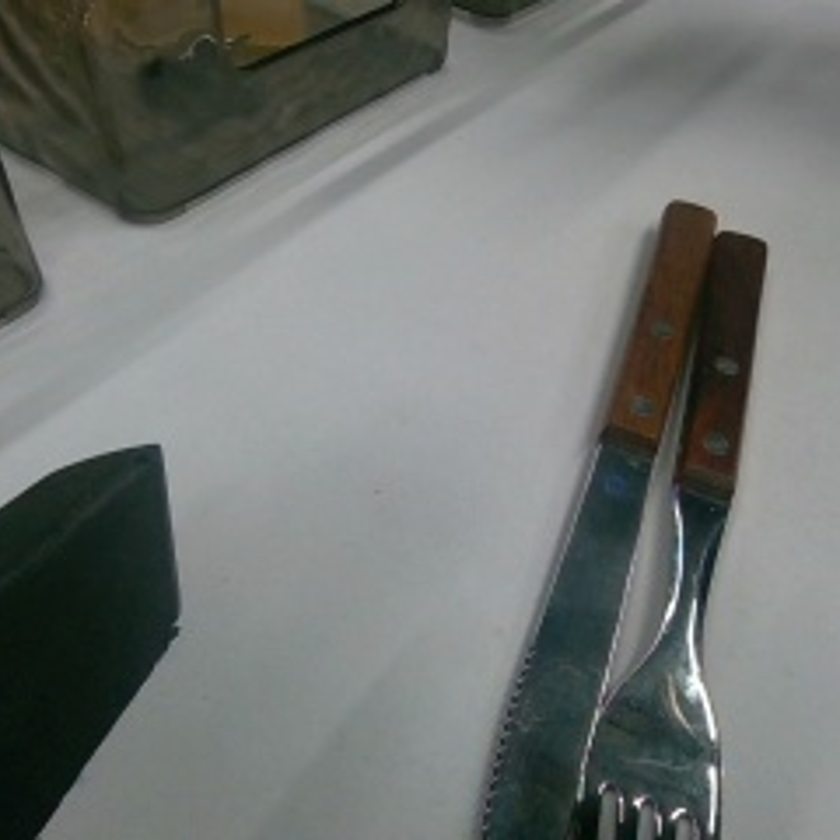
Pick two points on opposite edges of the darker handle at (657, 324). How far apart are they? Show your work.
Real span ~ 1.4 cm
Endpoints: (637, 319), (691, 334)
Span in pixels = sqrt((691 - 637)**2 + (334 - 319)**2) = 56 px
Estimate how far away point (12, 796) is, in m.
0.064
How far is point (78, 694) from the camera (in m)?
0.072
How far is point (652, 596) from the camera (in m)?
0.154
